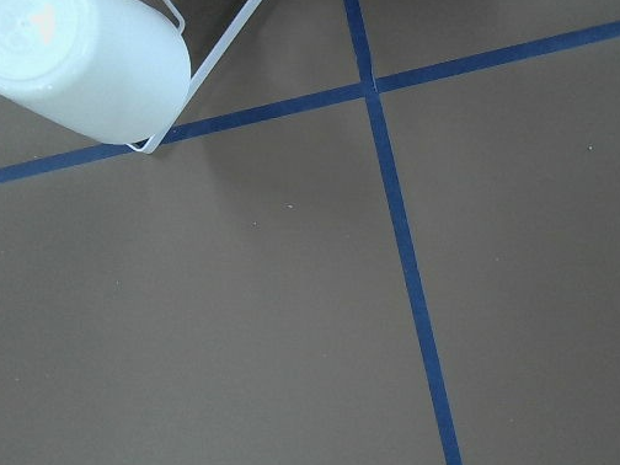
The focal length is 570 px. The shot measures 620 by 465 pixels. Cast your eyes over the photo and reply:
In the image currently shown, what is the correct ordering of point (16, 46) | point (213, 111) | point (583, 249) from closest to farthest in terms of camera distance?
point (16, 46)
point (583, 249)
point (213, 111)

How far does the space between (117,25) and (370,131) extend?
0.178 metres

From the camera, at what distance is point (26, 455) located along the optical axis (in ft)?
1.336

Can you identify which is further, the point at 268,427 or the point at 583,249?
the point at 268,427

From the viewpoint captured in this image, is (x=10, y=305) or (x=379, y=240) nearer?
(x=379, y=240)

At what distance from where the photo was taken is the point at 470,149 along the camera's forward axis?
359 millimetres

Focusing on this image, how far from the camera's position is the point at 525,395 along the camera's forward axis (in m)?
0.360

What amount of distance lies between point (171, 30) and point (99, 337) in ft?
0.713

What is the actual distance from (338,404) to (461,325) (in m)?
0.095

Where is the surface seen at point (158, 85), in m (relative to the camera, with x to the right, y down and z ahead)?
(-0.071, -0.069, 0.270)

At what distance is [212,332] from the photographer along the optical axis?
1.267 ft

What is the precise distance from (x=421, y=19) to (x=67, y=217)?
0.885 feet

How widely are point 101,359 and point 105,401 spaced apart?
28mm

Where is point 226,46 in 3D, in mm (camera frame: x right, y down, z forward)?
(-54, -122, 374)

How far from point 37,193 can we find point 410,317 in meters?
0.265

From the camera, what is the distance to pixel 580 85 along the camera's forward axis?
13.70 inches

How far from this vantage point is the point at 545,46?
0.350 metres

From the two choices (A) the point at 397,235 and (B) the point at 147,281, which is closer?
(A) the point at 397,235

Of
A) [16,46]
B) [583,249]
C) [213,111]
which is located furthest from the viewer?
[213,111]

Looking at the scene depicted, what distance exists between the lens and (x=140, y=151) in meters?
0.388

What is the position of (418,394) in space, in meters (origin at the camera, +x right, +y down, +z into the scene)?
(0.070, 0.104, 0.369)

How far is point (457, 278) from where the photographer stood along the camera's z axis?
0.363 m

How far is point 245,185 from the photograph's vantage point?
1.244ft
